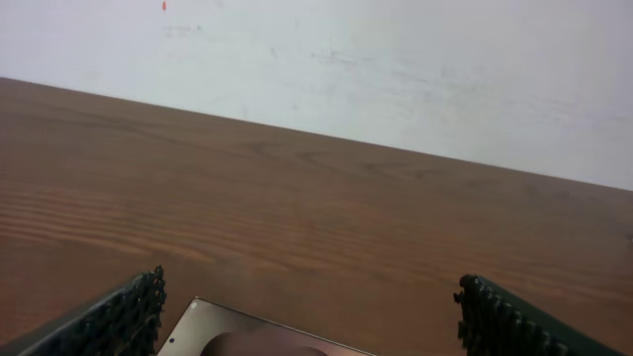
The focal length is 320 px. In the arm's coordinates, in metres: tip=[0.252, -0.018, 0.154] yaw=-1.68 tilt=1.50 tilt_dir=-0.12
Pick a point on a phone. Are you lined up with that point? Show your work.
Phone: pixel (216, 331)
Going straight down, the gripper lands: below the image
Error right in the image ≈ -0.043 m
Error up in the image ≈ 0.084 m
Image right, in the arm's axes = (cos(yaw), sin(yaw)) = (cos(-1.68), sin(-1.68)) = (-0.109, -0.994)
Image up, in the arm's axes = (-sin(yaw), cos(yaw)) = (0.994, -0.109)
Move = error right · image right + error up · image up = -0.043 · (-0.109, -0.994) + 0.084 · (0.994, -0.109) = (0.088, 0.034) m
Goal = tip + move = (0.252, -0.018) + (0.088, 0.034) = (0.340, 0.016) m
Length of the move = √(0.088² + 0.034²) = 0.094 m
Lined up (within 0.02 m)? 0.094 ≥ 0.02, so no
